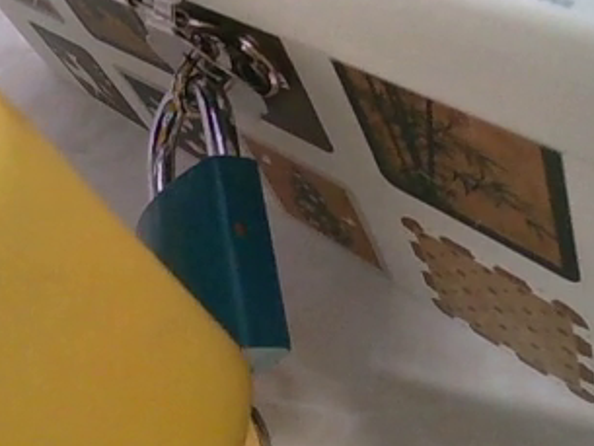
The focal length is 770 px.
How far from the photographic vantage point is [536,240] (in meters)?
0.083

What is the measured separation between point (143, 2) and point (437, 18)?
53 millimetres

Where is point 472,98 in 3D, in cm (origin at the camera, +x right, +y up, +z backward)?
(1.5, 1.1, -6.8)

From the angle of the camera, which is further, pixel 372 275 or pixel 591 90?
pixel 372 275

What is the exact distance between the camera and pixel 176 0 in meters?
0.094

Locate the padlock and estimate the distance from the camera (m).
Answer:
[224,244], 0.087 m

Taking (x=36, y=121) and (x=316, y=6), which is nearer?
(x=316, y=6)

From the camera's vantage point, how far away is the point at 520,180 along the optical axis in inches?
2.92

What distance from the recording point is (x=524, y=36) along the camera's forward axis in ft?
0.189

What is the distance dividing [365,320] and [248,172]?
51 mm

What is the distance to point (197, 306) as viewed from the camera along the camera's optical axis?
6.2 centimetres

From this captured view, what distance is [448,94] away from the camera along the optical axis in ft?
0.231

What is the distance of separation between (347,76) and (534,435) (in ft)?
0.212

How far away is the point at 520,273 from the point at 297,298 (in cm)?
5.6

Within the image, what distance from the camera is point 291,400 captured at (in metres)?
0.132

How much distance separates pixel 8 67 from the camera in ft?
0.728

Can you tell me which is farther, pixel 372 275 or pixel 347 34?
pixel 372 275

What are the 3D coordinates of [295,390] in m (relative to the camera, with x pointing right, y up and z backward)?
(-0.001, -0.029, -0.133)
